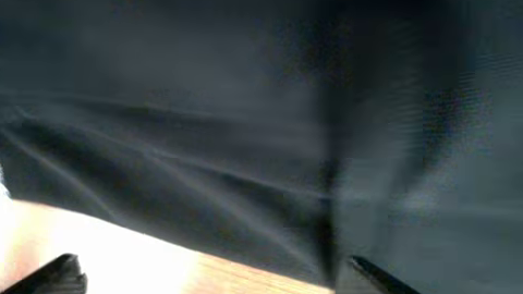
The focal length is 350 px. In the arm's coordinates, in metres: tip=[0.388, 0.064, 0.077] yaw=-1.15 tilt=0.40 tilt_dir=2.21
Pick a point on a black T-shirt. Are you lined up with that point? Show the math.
Black T-shirt: at (284, 106)
Where the gripper would land: (275, 146)
Gap right in the image ≈ 0.002 m
Gap up in the image ≈ 0.020 m
Image right, in the arm's axes = (cos(yaw), sin(yaw)) = (cos(-1.15), sin(-1.15)) = (0.408, -0.913)
Image up, in the arm's axes = (-sin(yaw), cos(yaw)) = (0.913, 0.408)
Move = gap right × image right + gap up × image up = 0.002 × (0.408, -0.913) + 0.020 × (0.913, 0.408) = (0.019, 0.006) m
New position = tip + move = (0.388, 0.064) + (0.019, 0.006) = (0.407, 0.070) m
Distance to move = √(0.019² + 0.006²) = 0.01992 m
Lined up (within 0.02 m)? 0.01992 < 0.02, so yes
